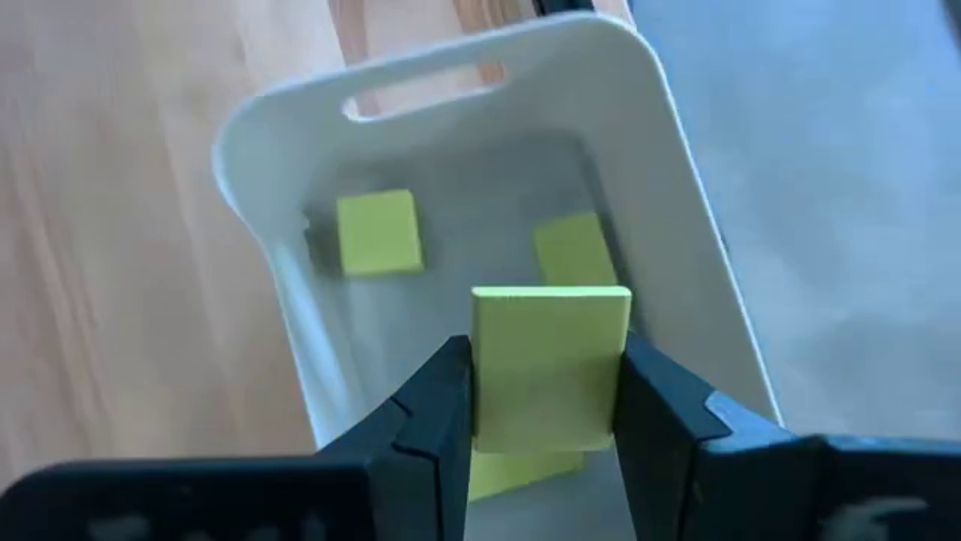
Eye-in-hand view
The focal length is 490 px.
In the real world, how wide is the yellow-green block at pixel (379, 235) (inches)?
1.2 in.
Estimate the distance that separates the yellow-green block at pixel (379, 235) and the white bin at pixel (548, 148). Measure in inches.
3.5 in.
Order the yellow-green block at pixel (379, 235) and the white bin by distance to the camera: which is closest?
The yellow-green block.
